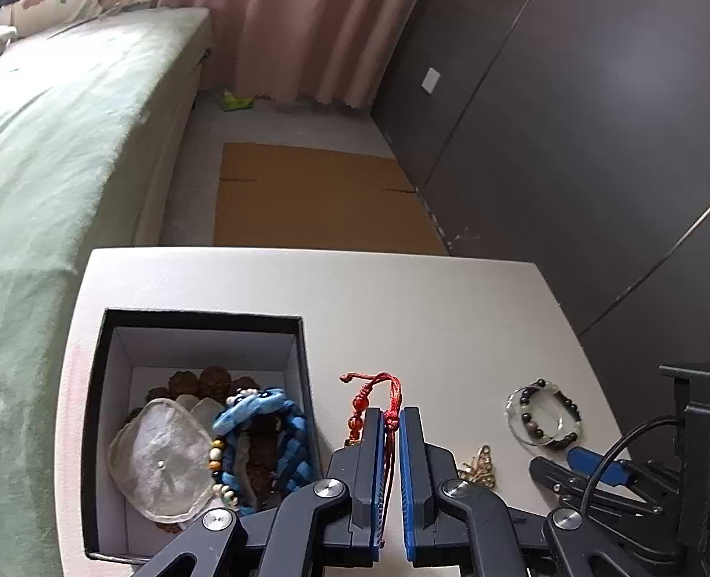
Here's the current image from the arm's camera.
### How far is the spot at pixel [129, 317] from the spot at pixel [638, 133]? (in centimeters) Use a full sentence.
The segment joining the spot at pixel [129, 317] and the spot at pixel [638, 133] has a length of 79.8 centimeters.

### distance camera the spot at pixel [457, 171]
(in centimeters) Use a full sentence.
The z-distance from the camera to the spot at pixel [457, 171] is 103.6 centimeters.

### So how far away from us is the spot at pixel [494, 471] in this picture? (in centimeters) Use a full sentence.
The camera sees the spot at pixel [494, 471] at a depth of 20.8 centimeters.

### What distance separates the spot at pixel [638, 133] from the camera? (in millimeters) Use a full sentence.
The estimated depth of the spot at pixel [638, 133] from the camera is 484 millimeters.

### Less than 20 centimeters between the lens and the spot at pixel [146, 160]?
no

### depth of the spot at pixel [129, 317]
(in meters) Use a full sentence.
The camera sees the spot at pixel [129, 317] at a depth of 0.152 meters.

